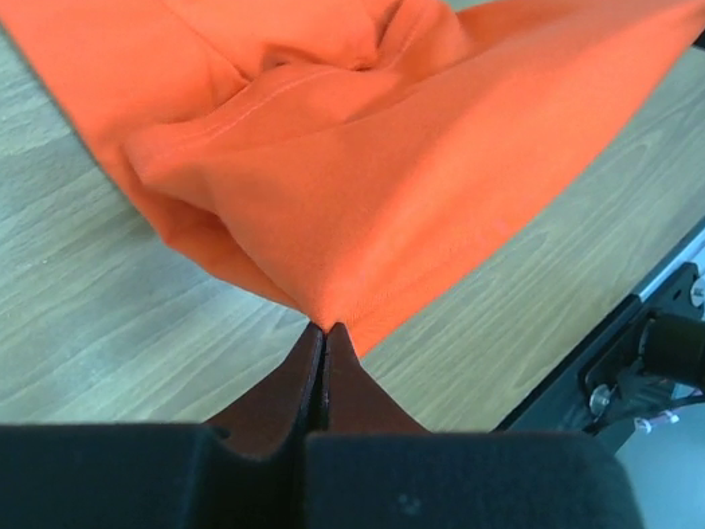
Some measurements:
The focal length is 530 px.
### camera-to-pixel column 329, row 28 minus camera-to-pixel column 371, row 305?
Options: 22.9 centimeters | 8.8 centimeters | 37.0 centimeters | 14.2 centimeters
14.2 centimeters

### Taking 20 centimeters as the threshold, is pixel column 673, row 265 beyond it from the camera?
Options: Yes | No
Yes

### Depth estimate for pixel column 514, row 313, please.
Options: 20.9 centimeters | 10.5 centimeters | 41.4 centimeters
41.4 centimeters

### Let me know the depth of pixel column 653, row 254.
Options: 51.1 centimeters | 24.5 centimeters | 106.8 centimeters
51.1 centimeters

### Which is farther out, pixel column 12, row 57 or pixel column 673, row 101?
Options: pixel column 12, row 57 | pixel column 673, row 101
pixel column 673, row 101

